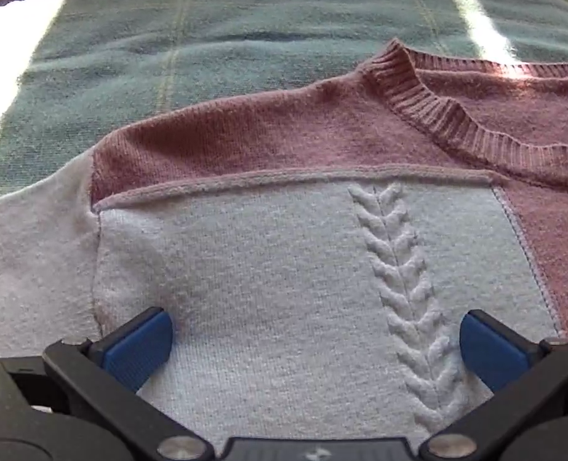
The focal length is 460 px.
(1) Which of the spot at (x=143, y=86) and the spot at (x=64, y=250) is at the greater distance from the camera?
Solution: The spot at (x=143, y=86)
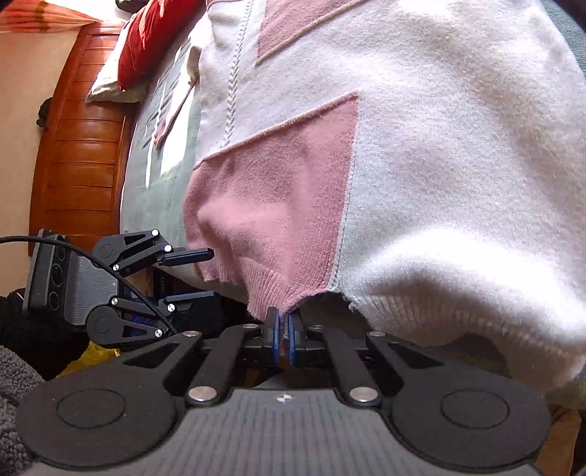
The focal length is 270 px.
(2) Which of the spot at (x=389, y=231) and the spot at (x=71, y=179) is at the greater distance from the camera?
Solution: The spot at (x=71, y=179)
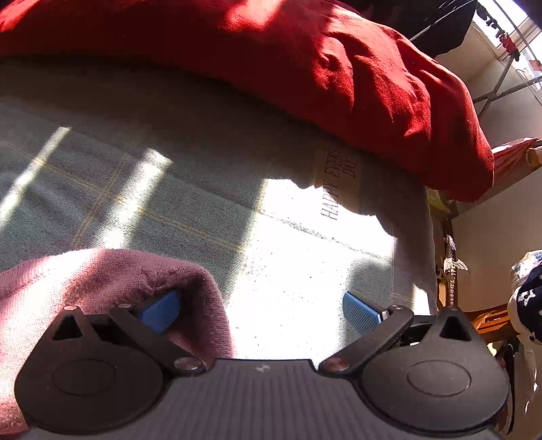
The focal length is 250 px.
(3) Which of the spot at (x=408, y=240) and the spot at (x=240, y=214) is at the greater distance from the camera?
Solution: The spot at (x=408, y=240)
